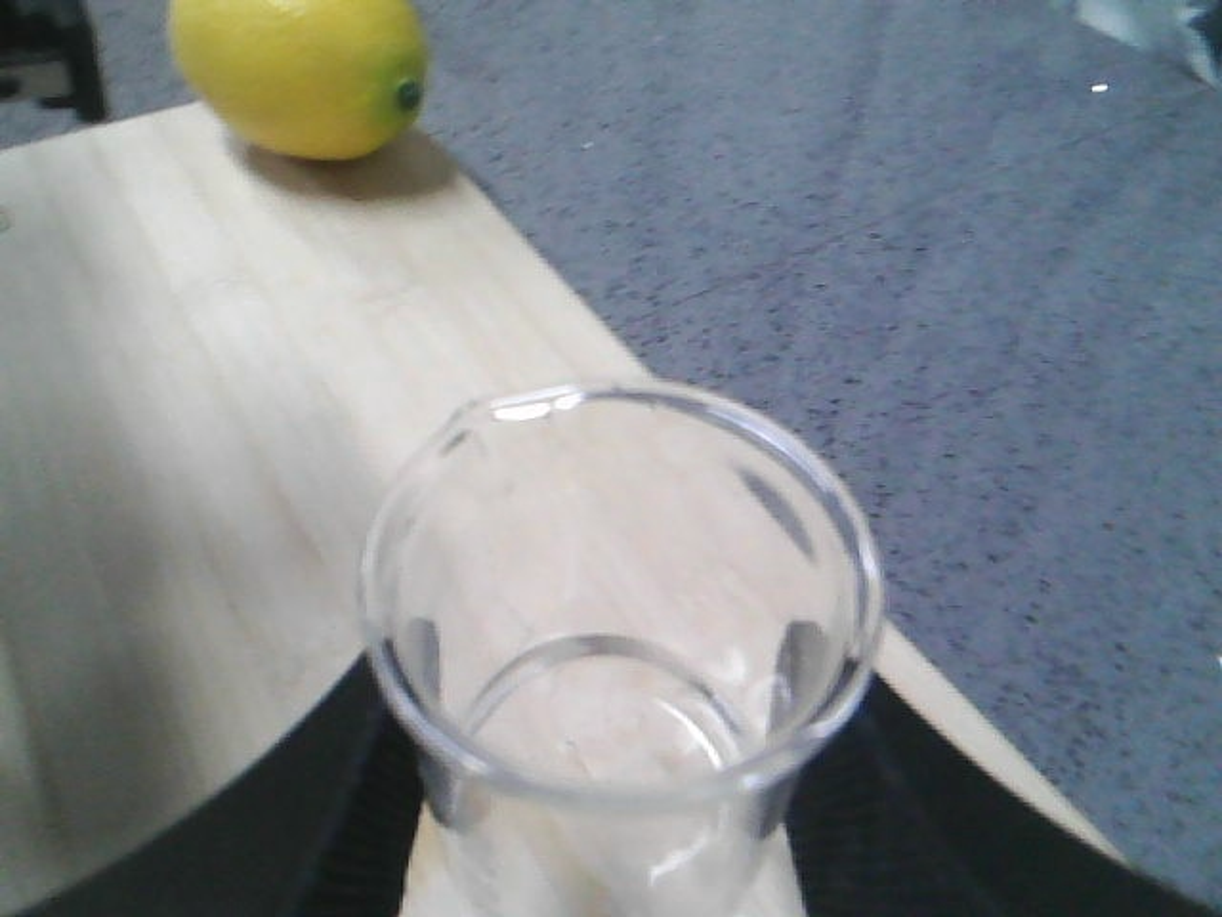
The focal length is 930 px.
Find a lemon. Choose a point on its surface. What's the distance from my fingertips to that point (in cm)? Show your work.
Where the fingertips would meet: pixel (623, 693), depth ≈ 11.7 cm
Lemon: pixel (312, 77), depth ≈ 26.7 cm
Ahead = object depth - fingertip depth = 26.7 - 11.7 = 15.0 cm
Right of the fingertips ≈ -8.7 cm
Down from the fingertips ≈ -13.4 cm
Total distance = sqrt(ahead^2 + right^2 + down^2) = sqrt(15.0^2 + (-8.7)^2 + (-13.4)^2) = 21.9 cm
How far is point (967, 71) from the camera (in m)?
0.422
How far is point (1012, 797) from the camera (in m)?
0.077
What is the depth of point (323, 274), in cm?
27.6
